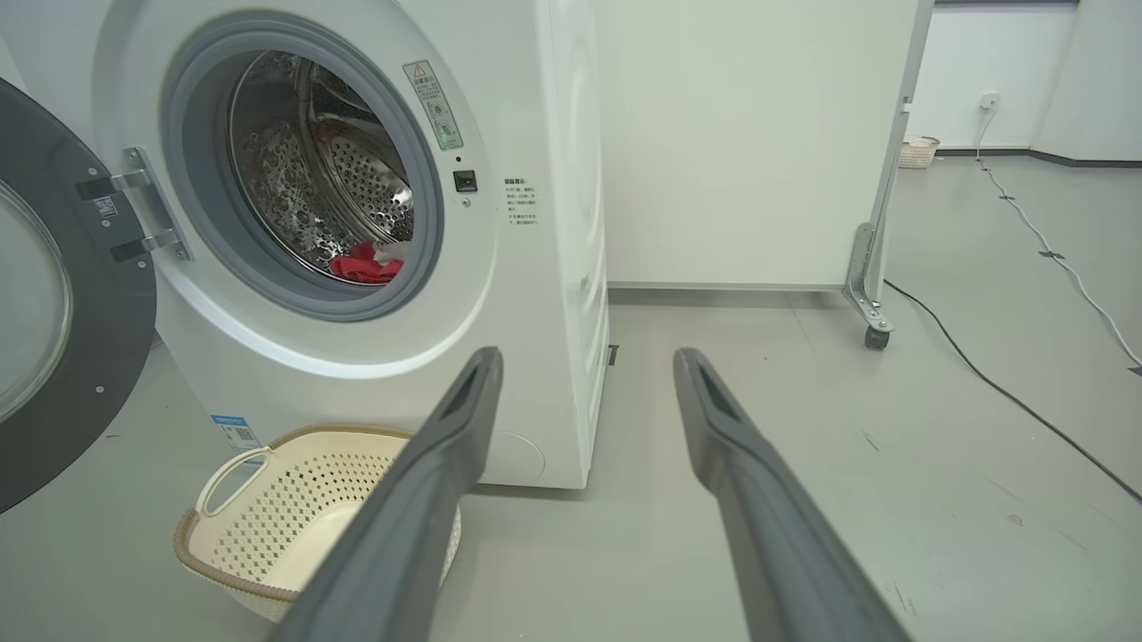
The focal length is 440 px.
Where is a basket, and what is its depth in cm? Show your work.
Location: (255, 542)
Edge pixels: (219, 585), (333, 425)
Size in pixels = √((333 − 219)² + (585 − 425)²) = 196 px
Real size ≈ 23.1 cm
Distance from the camera = focal length × real size ÷ size in pixels = 440 × 23.1 ÷ 196 = 51.9 cm
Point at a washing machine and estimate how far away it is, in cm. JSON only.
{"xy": [299, 172], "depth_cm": 78.9}
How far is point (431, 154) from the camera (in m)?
0.436
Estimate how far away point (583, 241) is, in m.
0.586
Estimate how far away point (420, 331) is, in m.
0.540
